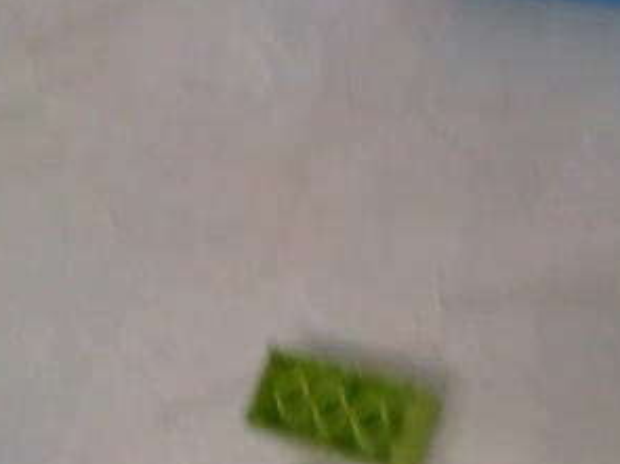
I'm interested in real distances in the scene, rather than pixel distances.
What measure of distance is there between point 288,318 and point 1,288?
0.17 metres

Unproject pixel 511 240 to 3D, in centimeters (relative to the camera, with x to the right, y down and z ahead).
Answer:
(7.4, 0.3, 30.0)

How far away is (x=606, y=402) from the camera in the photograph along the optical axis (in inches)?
10.20

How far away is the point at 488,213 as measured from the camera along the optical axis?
0.31 metres

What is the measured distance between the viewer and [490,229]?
1.002 ft

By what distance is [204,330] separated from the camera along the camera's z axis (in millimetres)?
349

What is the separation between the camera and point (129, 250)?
1.282 ft

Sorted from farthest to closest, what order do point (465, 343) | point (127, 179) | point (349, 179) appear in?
point (127, 179) → point (349, 179) → point (465, 343)

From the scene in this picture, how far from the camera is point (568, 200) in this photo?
0.30 m

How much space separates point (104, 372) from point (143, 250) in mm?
59

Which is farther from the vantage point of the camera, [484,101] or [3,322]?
[3,322]

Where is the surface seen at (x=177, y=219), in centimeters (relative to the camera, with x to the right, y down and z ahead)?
(-6.1, -0.5, 38.4)

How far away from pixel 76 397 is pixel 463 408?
181mm

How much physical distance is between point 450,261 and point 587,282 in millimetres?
51

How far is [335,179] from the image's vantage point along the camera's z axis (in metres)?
0.35

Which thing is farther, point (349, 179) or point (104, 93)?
point (104, 93)

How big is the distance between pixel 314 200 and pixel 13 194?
19.0 centimetres

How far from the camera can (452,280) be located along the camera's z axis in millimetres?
304

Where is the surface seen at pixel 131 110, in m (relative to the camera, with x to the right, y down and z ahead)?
(-0.091, -0.062, 0.433)

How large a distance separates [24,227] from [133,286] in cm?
9.2

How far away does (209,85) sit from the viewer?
1.356 feet

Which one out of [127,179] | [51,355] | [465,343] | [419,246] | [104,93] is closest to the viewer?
[465,343]

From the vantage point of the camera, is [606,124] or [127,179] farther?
[127,179]
